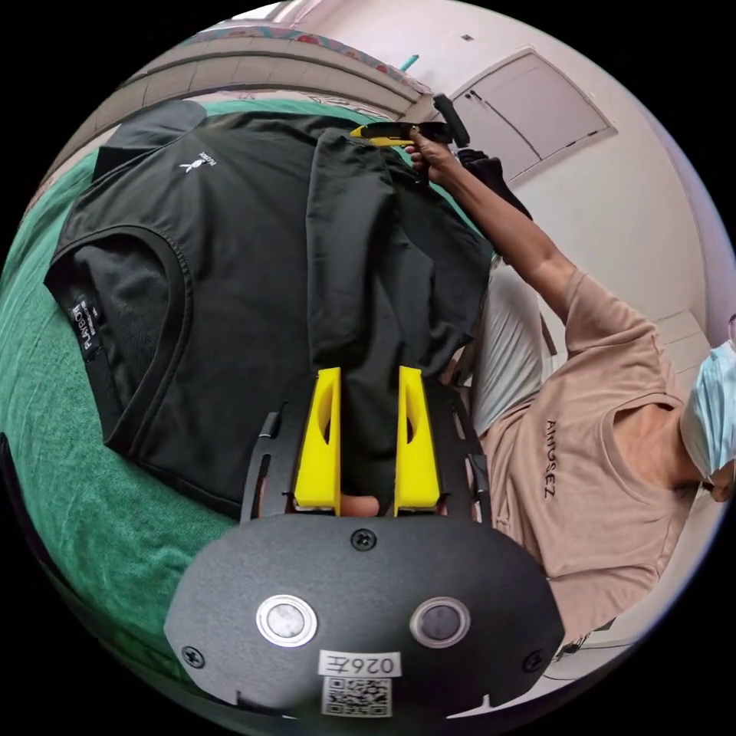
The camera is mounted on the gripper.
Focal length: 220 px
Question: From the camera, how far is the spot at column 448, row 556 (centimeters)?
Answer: about 4.1 centimeters

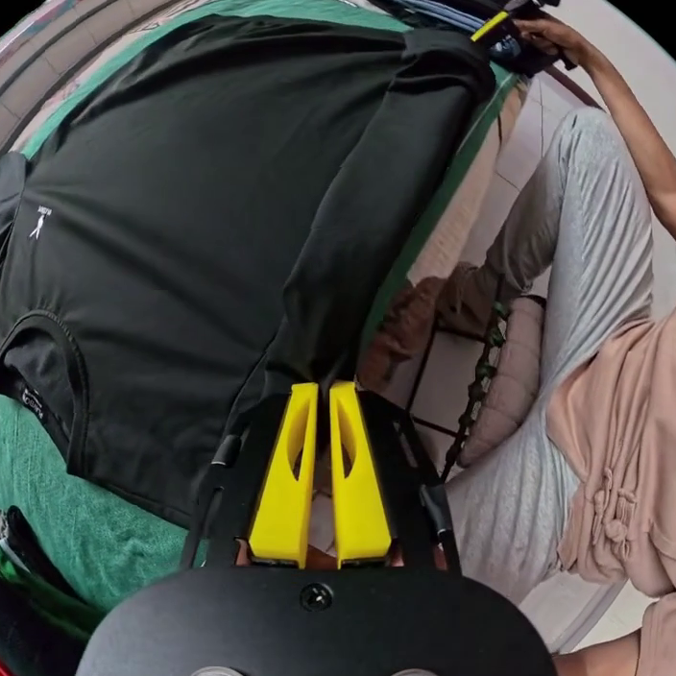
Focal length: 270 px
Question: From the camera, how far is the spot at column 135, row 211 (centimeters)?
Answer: about 27.0 centimeters

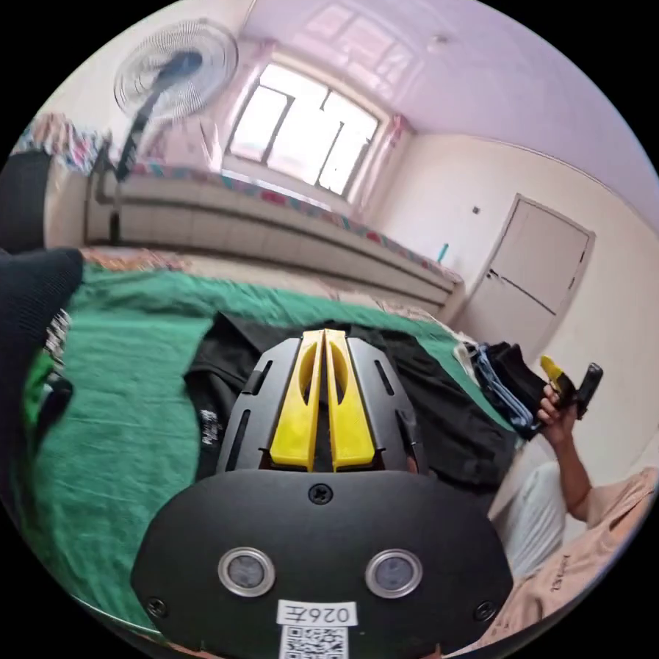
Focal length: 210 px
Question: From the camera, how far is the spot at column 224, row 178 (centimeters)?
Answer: about 101.9 centimeters

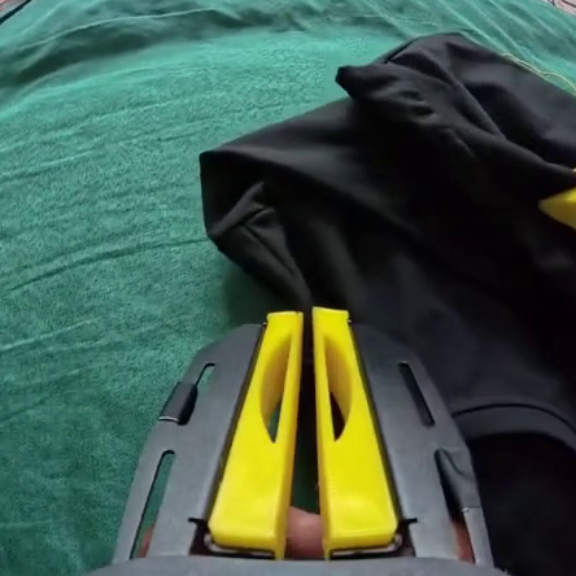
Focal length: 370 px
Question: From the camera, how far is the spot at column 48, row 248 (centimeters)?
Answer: about 25.9 centimeters

